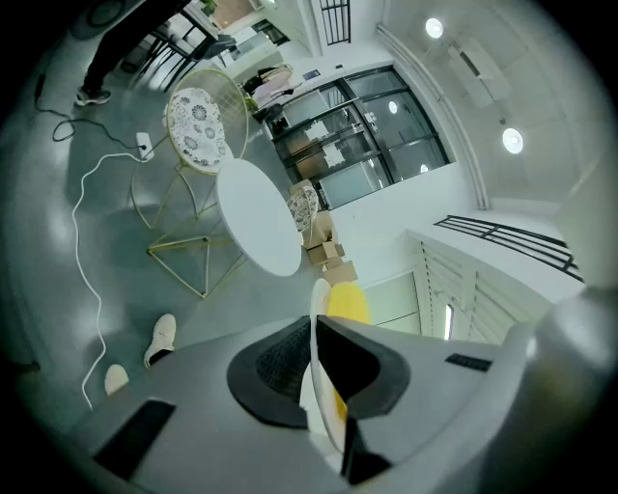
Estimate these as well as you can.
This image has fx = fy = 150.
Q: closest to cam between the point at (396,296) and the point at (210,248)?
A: point at (210,248)
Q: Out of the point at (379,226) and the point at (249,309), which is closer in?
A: point at (249,309)
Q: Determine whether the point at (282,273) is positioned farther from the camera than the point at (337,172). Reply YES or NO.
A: NO
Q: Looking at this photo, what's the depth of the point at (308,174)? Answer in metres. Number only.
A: 3.56
